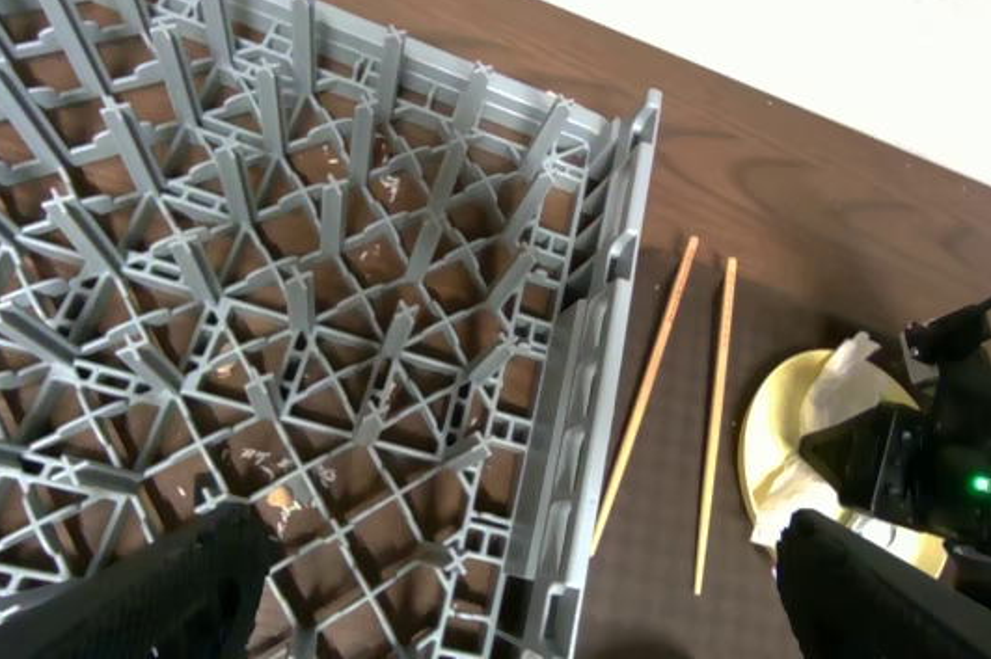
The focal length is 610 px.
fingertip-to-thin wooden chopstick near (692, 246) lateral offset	130 mm right
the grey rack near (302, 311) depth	319 mm
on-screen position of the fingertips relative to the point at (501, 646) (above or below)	above
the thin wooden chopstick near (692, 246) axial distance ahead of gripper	369 mm
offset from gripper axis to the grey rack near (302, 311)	115 mm left, 62 mm down
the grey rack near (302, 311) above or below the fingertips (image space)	above
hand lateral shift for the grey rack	115 mm left
